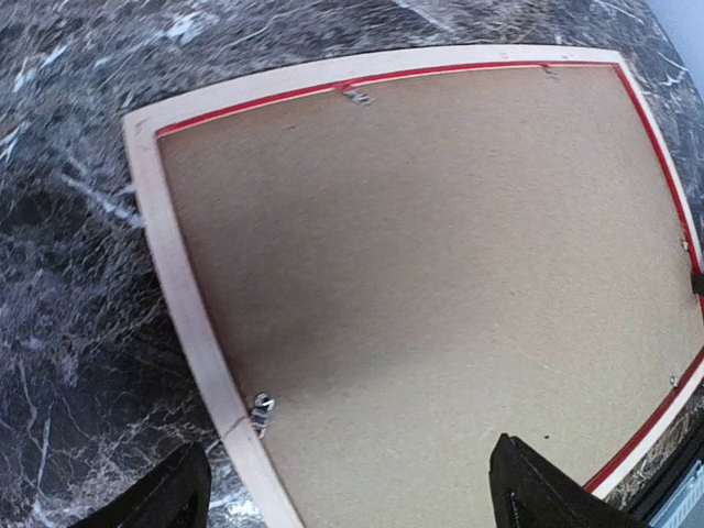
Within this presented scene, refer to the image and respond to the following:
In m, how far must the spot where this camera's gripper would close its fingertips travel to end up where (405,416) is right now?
0.10

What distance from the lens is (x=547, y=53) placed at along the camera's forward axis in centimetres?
26.0

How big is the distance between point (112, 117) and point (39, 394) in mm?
157

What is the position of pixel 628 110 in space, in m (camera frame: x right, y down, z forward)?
(0.289, -0.156, 0.282)

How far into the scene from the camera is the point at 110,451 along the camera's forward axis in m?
0.15

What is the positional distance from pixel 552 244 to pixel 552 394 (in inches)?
3.89

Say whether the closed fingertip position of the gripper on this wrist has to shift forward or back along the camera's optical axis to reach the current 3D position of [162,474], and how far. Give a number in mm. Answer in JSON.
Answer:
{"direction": "back", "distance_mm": 22}

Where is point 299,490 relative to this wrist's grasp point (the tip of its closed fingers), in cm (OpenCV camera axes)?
(-2.4, 6.1, 7.6)

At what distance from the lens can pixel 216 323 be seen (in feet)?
0.57

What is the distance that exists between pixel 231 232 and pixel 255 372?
0.227 feet

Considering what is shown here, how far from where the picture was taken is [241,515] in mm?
161

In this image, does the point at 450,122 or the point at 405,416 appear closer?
the point at 405,416

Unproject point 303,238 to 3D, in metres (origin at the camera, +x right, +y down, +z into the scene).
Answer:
(-0.020, -0.014, 0.188)

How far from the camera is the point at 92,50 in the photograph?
176 millimetres

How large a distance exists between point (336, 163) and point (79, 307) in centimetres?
15.5

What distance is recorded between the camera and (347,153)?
7.89 inches

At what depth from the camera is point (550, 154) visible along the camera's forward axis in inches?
9.35

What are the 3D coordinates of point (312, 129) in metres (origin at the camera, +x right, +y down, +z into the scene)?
(-0.016, -0.075, 0.198)

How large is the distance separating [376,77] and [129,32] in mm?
164

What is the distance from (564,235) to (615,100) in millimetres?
188

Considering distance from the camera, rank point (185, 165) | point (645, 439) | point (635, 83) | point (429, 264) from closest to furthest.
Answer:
point (185, 165) → point (429, 264) → point (645, 439) → point (635, 83)

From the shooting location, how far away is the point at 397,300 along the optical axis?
194 mm

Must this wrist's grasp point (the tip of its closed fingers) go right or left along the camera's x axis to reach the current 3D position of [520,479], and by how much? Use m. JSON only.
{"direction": "right", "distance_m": 0.040}

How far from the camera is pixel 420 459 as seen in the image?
7.25 inches

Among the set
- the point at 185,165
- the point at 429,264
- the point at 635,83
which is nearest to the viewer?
the point at 185,165
